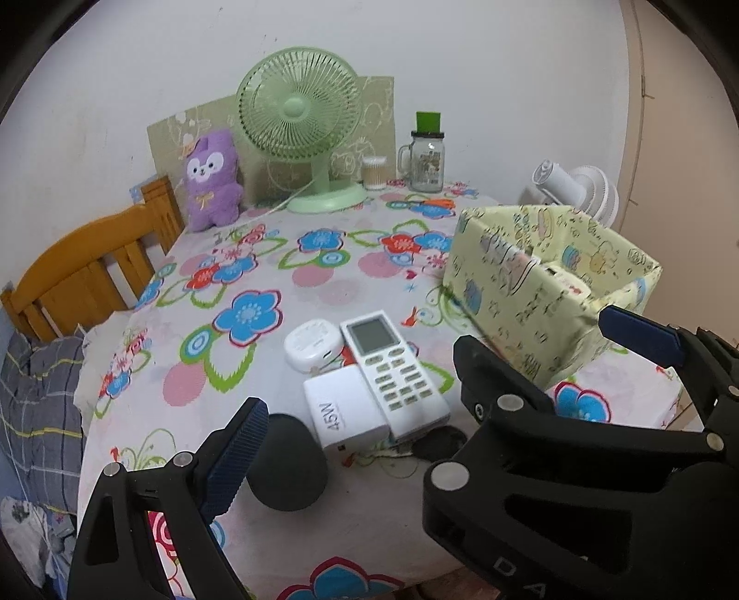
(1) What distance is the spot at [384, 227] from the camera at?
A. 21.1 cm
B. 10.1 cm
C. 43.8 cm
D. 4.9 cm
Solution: C
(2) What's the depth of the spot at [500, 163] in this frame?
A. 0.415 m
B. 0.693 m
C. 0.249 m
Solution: B
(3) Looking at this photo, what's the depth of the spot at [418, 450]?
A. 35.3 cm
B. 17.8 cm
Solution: B
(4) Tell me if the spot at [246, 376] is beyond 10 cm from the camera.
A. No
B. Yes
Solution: B
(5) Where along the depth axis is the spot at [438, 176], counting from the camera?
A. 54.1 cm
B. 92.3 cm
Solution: A
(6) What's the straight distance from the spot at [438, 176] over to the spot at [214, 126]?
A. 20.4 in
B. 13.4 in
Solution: A
